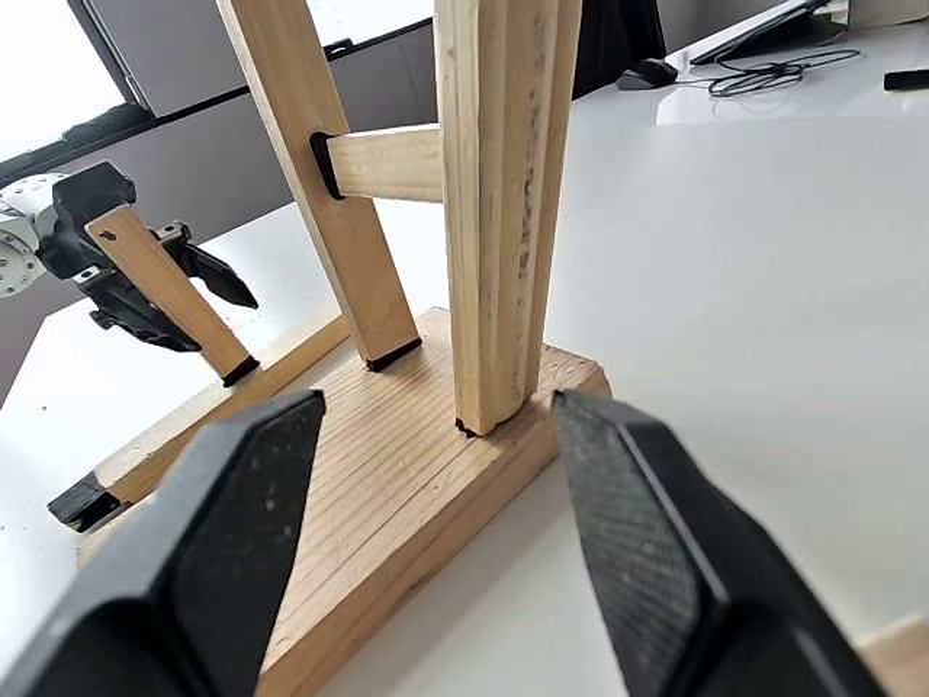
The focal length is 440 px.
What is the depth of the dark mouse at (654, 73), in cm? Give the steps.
Real size ≈ 8.4 cm
Endpoints: (621, 75), (676, 72)
Size in pixels = √((676 - 621)² + (75 - 72)²) = 55 px
Depth = focal length × real size / size in pixels = 440 × 8.4 / 55 = 67.2 cm
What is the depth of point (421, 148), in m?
0.157
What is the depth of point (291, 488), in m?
0.086
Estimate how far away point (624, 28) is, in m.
0.802
